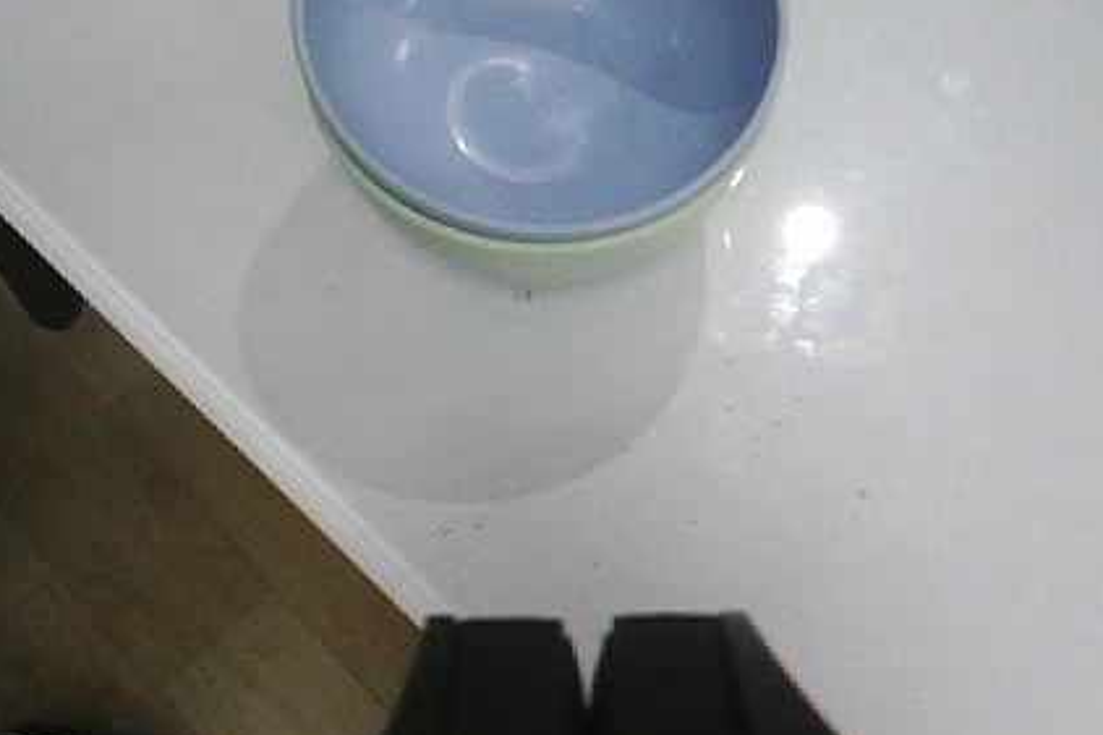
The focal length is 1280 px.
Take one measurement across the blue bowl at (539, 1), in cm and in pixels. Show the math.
True size: about 13.4 cm
Edge pixels: (294, 23), (780, 23)
Size in pixels = 780 - 294 = 486 px
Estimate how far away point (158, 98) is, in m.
0.42
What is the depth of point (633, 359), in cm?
38.8
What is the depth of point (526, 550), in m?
0.36
